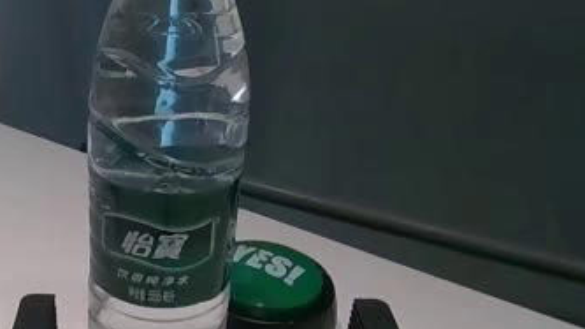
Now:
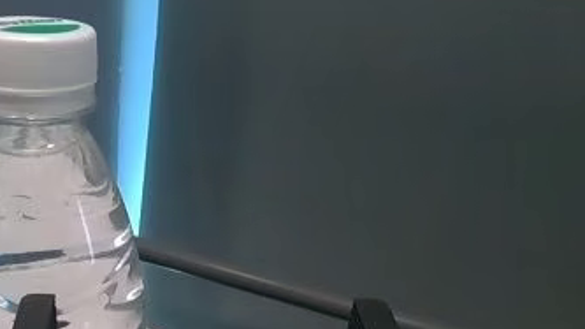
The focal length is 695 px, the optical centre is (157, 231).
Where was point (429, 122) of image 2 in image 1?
[449, 56]
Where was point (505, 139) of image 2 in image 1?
[519, 70]
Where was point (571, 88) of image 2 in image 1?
[580, 20]
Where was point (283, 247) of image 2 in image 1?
[313, 179]
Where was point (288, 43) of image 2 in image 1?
out of view
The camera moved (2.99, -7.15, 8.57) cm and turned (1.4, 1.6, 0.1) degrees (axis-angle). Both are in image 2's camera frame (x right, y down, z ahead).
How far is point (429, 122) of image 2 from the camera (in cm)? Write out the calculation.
In image 1: (449, 56)
Lens distortion: small
Without the rotation = (449, 56) rotated by (-1.4, -1.6, -0.1) degrees = (425, 75)
Disparity in y = 75 − 122 = -47 px
Pixels from centre = 75 − 231 = -156 px
Depth = (focal length × move down − pixels from centre × move ahead) / disparity = (695 × (-7.15) − (-156) × 8.57) / (-47) = (-4969.25 − (-1336.92)) / (-47) = -3632.33 / (-47) = 77.3 cm
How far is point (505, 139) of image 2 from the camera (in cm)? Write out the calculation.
In image 1: (519, 70)
Lens distortion: small
Without the rotation = (519, 70) rotated by (-1.4, -1.6, -0.1) degrees = (493, 89)
Disparity in y = 89 − 139 = -50 px
Pixels from centre = 89 − 231 = -142 px
Depth = (focal length × move down − pixels from centre × move ahead) / disparity = (695 × (-7.15) − (-142) × 8.57) / (-50) = (-4969.25 − (-1216.94)) / (-50) = -3752.31 / (-50) = 75.0 cm
